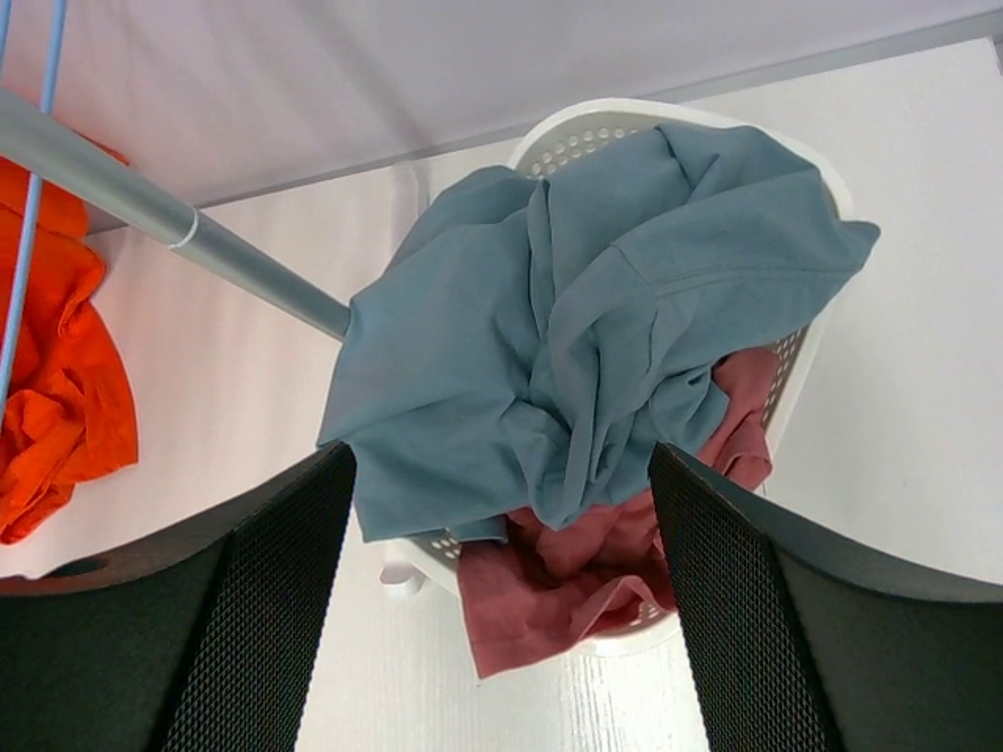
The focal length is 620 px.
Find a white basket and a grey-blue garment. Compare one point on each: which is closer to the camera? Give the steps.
White basket: pixel (596, 132), depth ≈ 45.3 cm
Grey-blue garment: pixel (596, 312), depth ≈ 28.6 cm
Comparison: 28.6 < 45.3
Closer to the camera: grey-blue garment
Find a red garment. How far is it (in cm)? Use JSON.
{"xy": [549, 588], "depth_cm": 36.9}
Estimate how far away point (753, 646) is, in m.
0.089
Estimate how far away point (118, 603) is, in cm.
6.2
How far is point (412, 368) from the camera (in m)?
0.352
